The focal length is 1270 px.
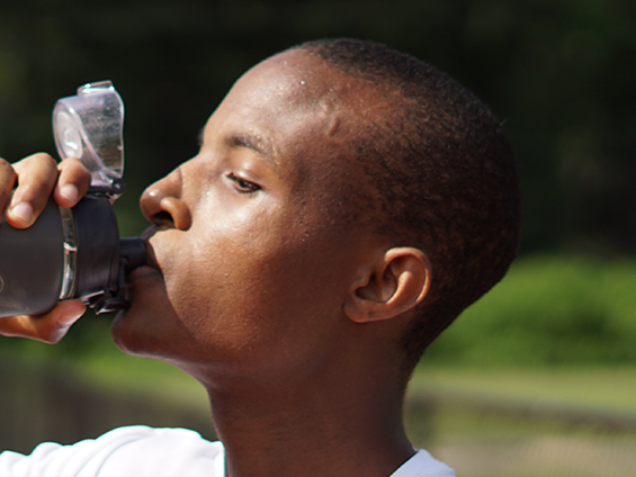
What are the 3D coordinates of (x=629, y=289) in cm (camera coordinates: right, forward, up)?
(585, 2439, -97)

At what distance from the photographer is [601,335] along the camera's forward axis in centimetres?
2352

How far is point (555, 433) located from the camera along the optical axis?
533cm

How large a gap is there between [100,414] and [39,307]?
6593 millimetres

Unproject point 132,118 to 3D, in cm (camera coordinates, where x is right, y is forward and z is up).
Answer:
(-438, 2978, 283)

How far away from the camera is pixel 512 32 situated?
31.6 metres

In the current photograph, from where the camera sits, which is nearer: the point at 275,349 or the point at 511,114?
the point at 275,349

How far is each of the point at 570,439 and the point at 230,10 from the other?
2487 cm

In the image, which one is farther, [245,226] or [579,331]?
[579,331]

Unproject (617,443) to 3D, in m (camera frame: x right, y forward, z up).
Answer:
(1.50, 6.46, -1.03)

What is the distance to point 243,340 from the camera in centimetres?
166

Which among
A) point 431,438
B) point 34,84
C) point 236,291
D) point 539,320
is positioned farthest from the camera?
point 34,84

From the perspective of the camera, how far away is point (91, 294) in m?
1.67

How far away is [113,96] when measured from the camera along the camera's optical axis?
5.89ft

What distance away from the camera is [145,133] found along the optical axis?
30.5 m

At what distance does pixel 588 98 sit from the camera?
3195 cm

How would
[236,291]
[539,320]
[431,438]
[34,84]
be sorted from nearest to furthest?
[236,291], [431,438], [539,320], [34,84]

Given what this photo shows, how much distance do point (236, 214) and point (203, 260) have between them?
76mm

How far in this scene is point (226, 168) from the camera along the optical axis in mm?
1722

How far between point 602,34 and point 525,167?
3.58m

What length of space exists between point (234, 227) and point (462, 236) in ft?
1.07

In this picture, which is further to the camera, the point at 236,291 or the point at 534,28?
the point at 534,28

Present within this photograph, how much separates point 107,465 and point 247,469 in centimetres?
30
